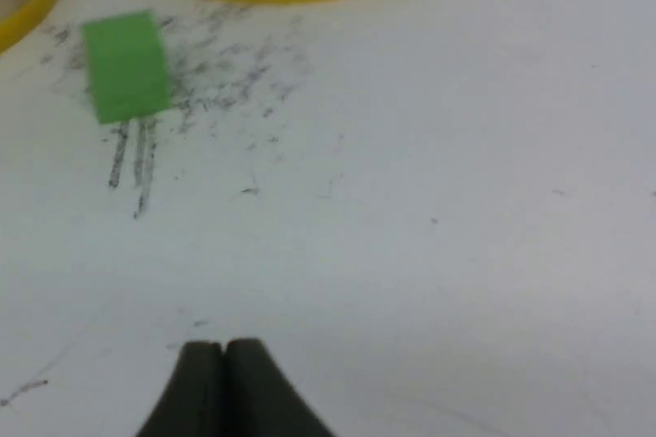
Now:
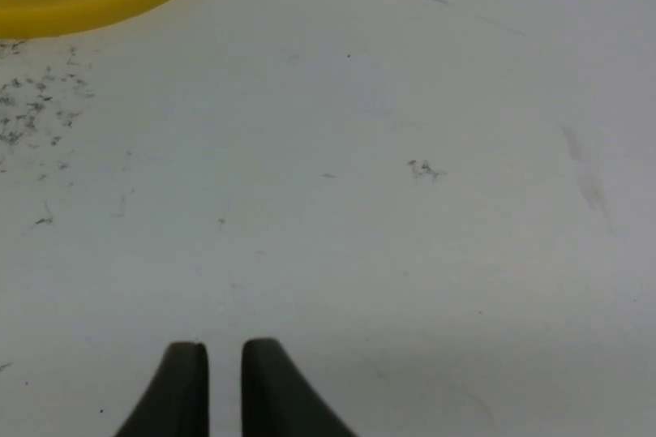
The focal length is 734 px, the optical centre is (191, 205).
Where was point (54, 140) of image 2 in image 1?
[266, 112]
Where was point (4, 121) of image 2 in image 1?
[219, 86]
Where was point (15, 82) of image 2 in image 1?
[235, 48]
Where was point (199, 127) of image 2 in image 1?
[422, 121]
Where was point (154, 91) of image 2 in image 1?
[377, 75]
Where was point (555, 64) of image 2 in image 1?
out of view
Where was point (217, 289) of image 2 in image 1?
[420, 295]
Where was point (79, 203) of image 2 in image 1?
[286, 180]
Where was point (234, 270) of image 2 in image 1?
[441, 279]
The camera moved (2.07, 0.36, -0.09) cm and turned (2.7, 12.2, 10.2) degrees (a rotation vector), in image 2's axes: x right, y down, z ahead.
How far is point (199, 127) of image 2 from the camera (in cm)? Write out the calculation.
Same point in image 1: (422, 121)
Lens distortion: small
Without the rotation = (422, 121) rotated by (-2.7, -12.2, -10.2) degrees = (244, 134)
Shift in x = 244 - 199 = 45 px
Pixels from centre = 244 - 191 = 53 px
Depth = (focal length × move right - pixels from centre × move ahead) / shift = (734 × 2.07 - 53 × (-0.09)) / 45 = (1519.38 - (-4.77)) / 45 = 1524.15 / 45 = 33.9 cm
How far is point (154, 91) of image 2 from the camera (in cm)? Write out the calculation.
Same point in image 1: (377, 75)
Lens distortion: small
Without the rotation = (377, 75) rotated by (-2.7, -12.2, -10.2) degrees = (195, 97)
Shift in x = 195 - 154 = 41 px
Pixels from centre = 195 - 191 = 4 px
Depth = (focal length × move right - pixels from centre × move ahead) / shift = (734 × 2.07 - 4 × (-0.09)) / 41 = (1519.38 - (-0.36)) / 41 = 1519.74 / 41 = 37.1 cm
